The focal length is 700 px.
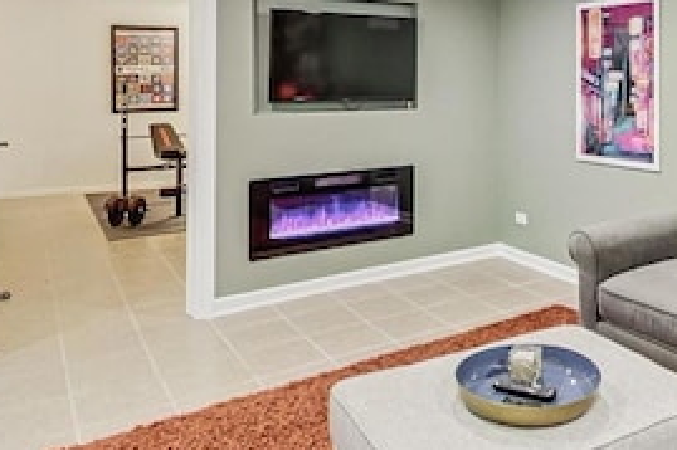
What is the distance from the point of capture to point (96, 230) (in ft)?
23.1

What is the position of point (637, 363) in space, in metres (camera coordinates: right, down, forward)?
(0.93, 0.44, 2.09)

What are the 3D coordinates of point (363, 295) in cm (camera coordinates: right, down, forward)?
(20, 43, 462)

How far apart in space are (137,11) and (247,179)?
5338 mm

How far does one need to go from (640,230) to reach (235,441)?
1.86m

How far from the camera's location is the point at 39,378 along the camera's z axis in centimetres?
371

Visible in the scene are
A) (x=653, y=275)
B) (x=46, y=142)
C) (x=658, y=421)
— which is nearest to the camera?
(x=658, y=421)

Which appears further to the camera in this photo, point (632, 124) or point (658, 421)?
point (632, 124)

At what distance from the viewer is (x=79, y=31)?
877 centimetres

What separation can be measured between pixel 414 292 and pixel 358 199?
0.74m

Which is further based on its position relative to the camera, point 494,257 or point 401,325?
point 494,257

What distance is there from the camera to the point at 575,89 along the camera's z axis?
14.2 feet

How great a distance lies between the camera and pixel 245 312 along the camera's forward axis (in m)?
4.45

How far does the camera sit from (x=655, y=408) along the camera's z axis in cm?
181

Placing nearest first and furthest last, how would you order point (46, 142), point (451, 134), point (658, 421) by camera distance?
point (658, 421), point (451, 134), point (46, 142)

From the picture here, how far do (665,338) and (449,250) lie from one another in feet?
8.80

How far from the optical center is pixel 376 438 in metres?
1.86

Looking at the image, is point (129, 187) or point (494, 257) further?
point (129, 187)

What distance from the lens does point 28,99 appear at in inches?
343

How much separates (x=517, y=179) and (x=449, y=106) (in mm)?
743

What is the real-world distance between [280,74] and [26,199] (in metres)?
5.20

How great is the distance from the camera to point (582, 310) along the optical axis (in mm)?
3007

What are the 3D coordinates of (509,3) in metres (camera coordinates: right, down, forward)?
(1.26, -1.64, 4.89)
